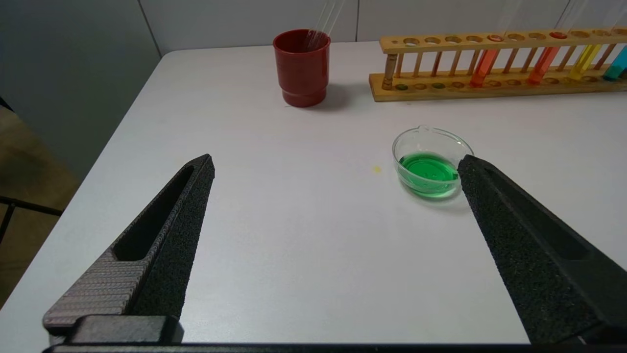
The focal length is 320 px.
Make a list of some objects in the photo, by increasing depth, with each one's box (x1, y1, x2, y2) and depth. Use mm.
glass dish: [392, 125, 474, 199]; 395 mm
red cup: [273, 29, 331, 107]; 447 mm
test tube: [470, 0, 522, 87]; 462 mm
test tube: [568, 1, 627, 80]; 476 mm
test tube: [528, 0, 587, 84]; 480 mm
wooden test tube rack: [369, 27, 627, 101]; 495 mm

